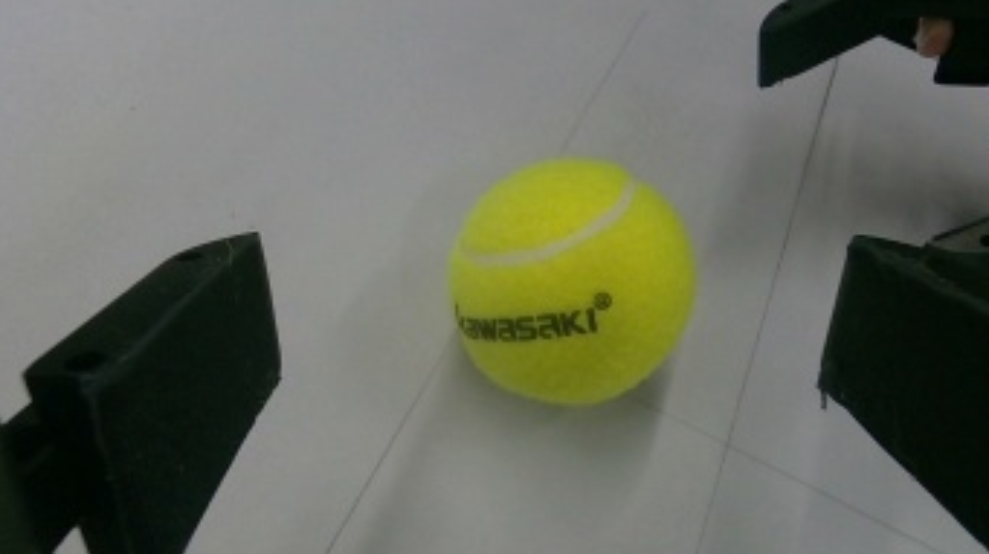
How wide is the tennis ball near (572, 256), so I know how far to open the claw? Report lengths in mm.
roughly 62mm

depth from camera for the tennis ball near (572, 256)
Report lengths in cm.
roughly 14.6cm

